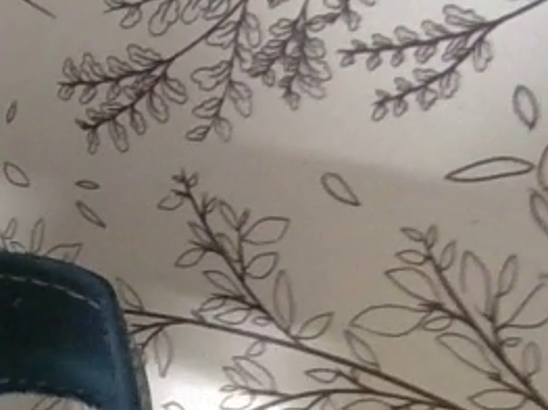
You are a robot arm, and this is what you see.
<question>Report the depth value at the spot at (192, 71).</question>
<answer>110 mm</answer>
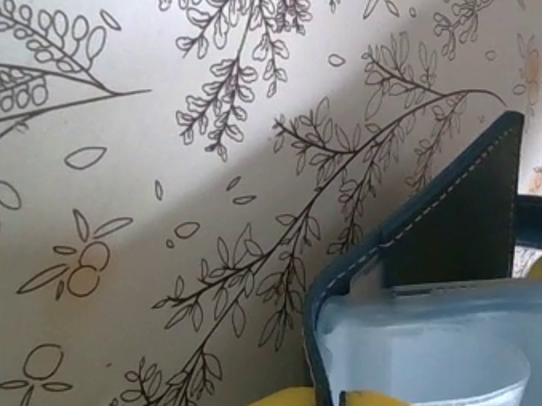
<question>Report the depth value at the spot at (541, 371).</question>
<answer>119 mm</answer>
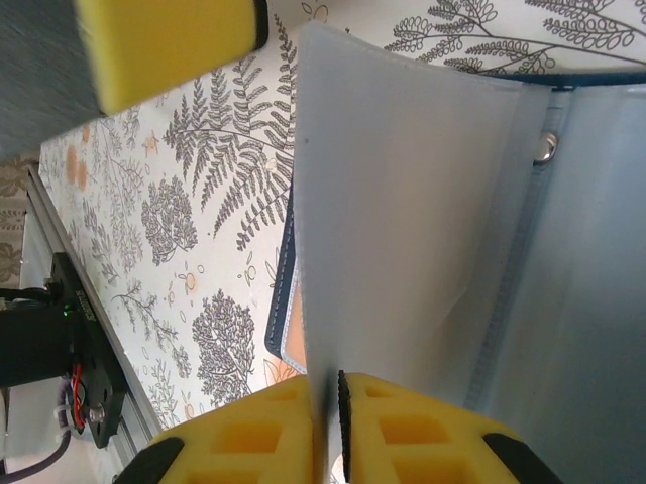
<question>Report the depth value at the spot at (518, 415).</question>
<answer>96 mm</answer>
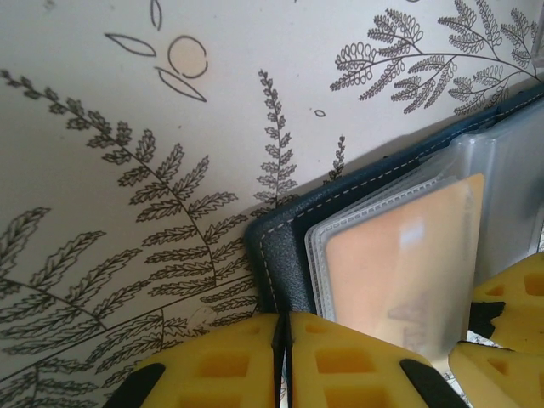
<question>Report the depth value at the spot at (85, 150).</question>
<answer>56 mm</answer>
